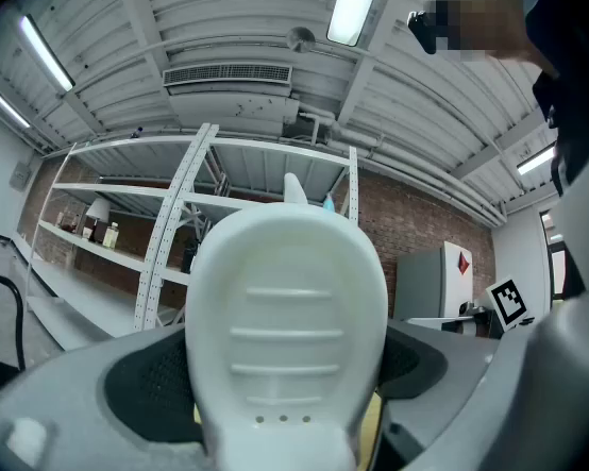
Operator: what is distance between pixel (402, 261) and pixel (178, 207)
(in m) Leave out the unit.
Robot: 2.0
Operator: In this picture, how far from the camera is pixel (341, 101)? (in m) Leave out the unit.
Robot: 1.4
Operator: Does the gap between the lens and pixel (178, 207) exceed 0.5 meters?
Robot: yes
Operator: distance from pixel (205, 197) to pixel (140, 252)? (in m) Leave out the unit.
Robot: 1.2
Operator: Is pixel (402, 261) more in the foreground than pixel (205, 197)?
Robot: no
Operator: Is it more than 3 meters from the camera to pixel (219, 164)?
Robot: no
